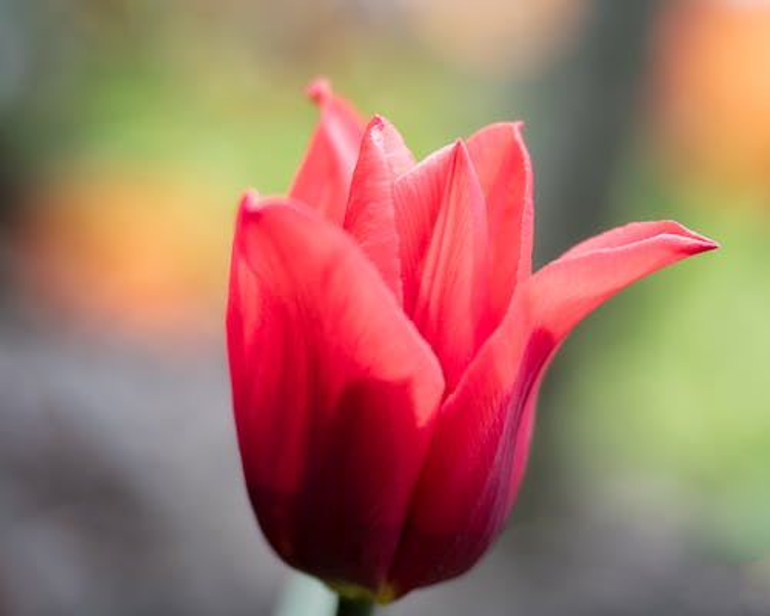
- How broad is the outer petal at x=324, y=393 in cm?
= 2.5
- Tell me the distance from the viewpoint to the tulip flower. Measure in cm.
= 24.2
